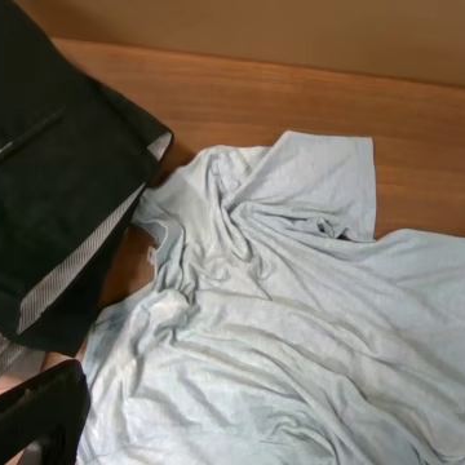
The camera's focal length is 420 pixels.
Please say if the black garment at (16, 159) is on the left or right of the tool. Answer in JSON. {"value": "left"}
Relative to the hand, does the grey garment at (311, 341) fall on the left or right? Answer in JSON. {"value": "right"}
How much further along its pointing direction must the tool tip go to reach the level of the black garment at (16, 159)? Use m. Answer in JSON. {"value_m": 0.269}
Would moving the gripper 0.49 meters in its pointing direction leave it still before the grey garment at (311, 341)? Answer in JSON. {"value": false}
